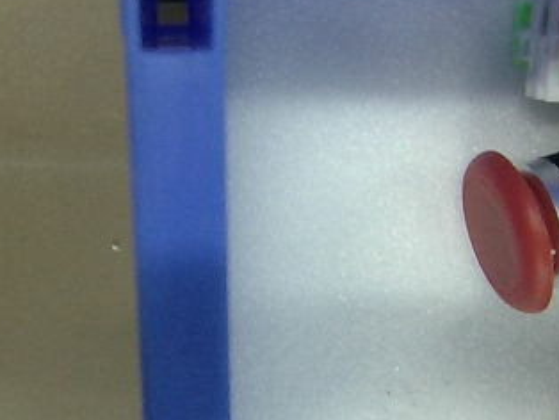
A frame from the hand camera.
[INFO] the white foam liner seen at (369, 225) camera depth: 22.0 cm.
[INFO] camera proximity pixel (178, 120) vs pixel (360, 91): Pixel (178, 120).
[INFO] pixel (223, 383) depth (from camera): 10.7 cm.
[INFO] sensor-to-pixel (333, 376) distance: 23.0 cm.
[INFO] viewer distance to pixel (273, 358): 22.7 cm.
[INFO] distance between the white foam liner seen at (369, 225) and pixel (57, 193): 8.7 cm.
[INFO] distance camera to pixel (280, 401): 23.0 cm.
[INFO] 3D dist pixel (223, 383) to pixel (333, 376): 12.7 cm.
